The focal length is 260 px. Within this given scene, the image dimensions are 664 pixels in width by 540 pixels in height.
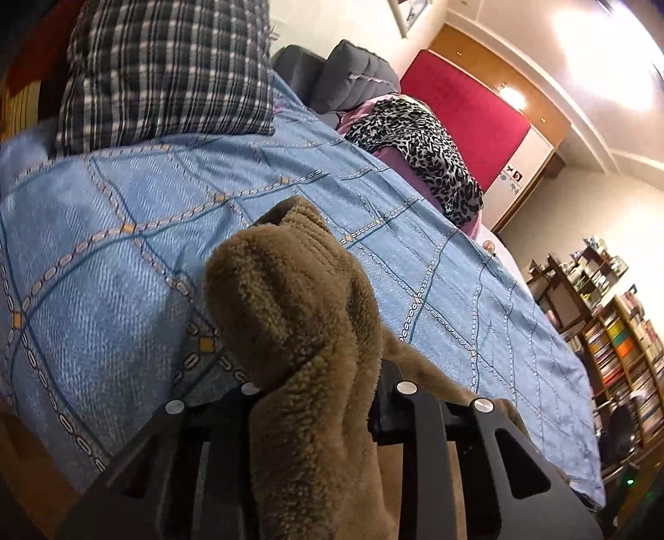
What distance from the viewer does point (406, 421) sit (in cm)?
6.8

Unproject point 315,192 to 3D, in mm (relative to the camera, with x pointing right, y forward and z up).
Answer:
(-21, 403, 135)

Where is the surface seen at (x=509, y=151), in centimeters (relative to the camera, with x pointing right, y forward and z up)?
(253.2, 258.9, 171.1)

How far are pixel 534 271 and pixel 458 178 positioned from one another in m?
3.33

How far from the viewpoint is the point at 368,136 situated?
111.2 centimetres

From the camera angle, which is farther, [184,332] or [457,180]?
[457,180]

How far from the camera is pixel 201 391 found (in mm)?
134

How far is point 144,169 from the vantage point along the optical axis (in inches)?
8.71

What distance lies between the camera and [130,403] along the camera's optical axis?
0.315 feet

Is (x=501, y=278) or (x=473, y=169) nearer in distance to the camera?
(x=501, y=278)

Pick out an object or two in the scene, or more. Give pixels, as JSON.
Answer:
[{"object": "pants", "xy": [299, 316]}]

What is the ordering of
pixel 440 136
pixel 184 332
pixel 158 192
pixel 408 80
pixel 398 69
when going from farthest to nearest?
pixel 408 80 > pixel 398 69 > pixel 440 136 > pixel 158 192 > pixel 184 332

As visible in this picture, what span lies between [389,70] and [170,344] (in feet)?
7.27

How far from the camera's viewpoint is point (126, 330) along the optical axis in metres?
0.12

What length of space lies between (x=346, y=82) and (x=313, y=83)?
0.17m

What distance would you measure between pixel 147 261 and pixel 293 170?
0.30 meters

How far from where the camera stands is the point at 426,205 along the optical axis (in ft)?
2.08

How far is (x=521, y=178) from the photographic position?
9.775 ft
